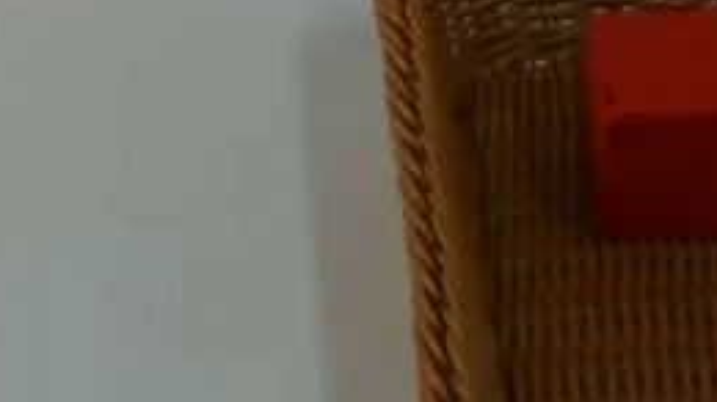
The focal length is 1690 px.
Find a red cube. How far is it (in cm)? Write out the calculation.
Position in the image: (677, 103)
Edges: (678, 12), (678, 235)
Size in pixels = 235 - 12 = 223 px
Physical size ≈ 6.9 cm
Distance = focal length * physical size / size in pixels = 1690 * 6.9 / 223 = 52.3 cm
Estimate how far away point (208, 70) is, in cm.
63.3
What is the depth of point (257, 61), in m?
0.63
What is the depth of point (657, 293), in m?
0.53
